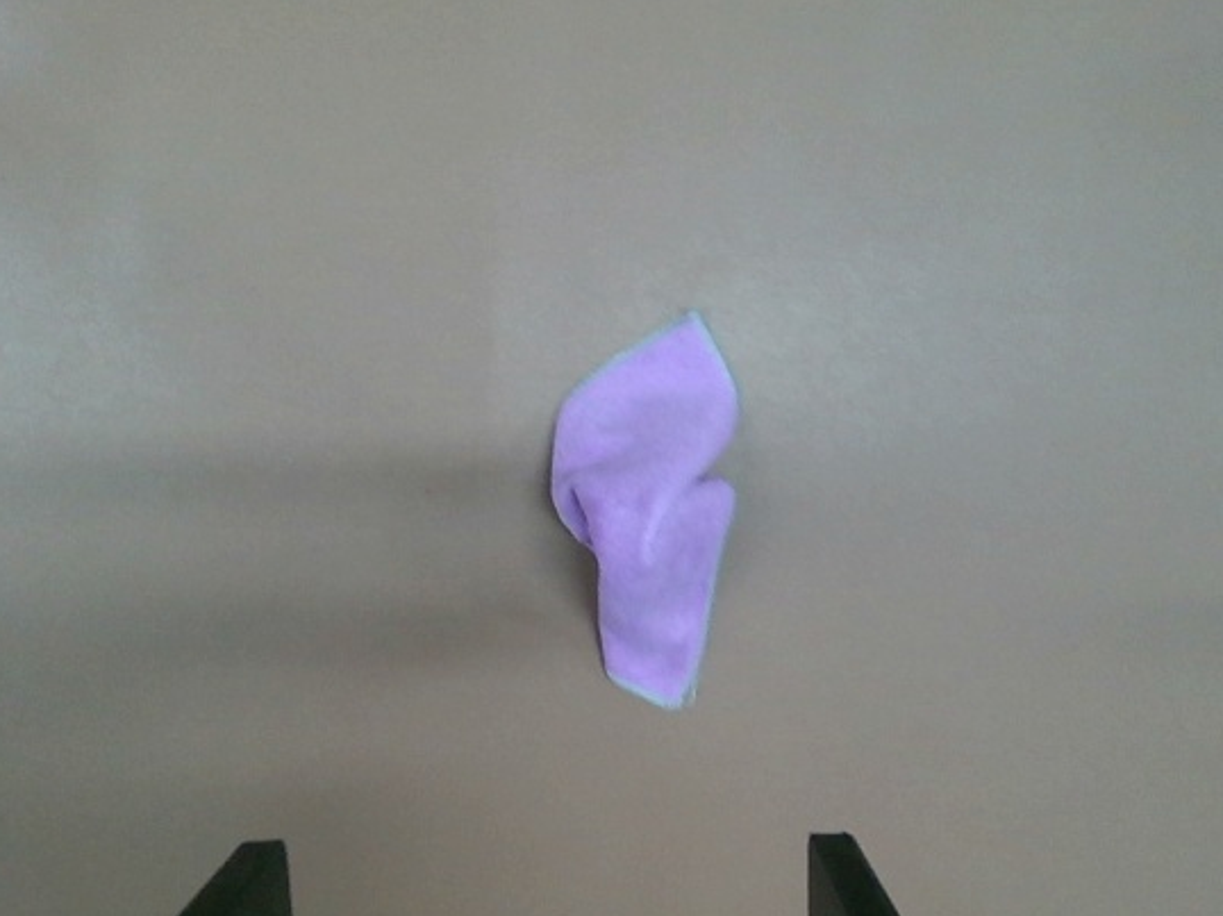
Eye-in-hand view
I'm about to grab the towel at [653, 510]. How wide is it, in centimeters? approx. 10.3 cm
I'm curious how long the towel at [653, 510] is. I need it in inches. approx. 8.4 in
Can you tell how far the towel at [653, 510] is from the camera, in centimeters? approx. 44.8 cm
